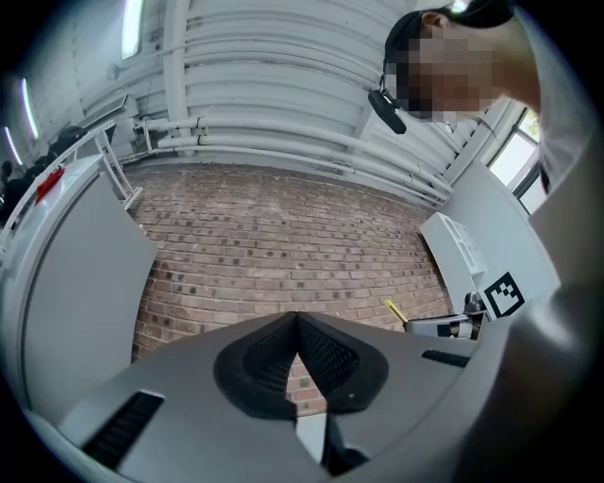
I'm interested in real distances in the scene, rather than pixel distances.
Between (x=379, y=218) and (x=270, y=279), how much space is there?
116.1 centimetres

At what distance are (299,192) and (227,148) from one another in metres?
0.776

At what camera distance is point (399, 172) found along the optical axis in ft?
4.738

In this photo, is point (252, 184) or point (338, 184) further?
point (338, 184)

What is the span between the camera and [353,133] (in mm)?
1375

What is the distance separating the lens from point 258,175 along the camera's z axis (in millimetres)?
1208

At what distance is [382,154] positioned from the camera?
121.5cm

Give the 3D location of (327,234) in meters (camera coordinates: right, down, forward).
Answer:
(0.192, -0.050, 0.989)

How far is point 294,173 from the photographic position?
1.369 m

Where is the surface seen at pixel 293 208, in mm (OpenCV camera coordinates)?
(-59, -255, 1060)

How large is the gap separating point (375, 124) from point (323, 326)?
1.844 m

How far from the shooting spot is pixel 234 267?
0.710 meters

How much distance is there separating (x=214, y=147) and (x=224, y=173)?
0.258 m

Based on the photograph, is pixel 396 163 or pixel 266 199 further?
pixel 396 163

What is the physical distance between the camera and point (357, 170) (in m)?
1.400

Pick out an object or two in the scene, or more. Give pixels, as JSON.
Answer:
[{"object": "yellow knife", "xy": [395, 310]}]

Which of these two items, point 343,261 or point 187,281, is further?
point 343,261

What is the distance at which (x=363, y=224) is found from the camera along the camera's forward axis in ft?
3.766
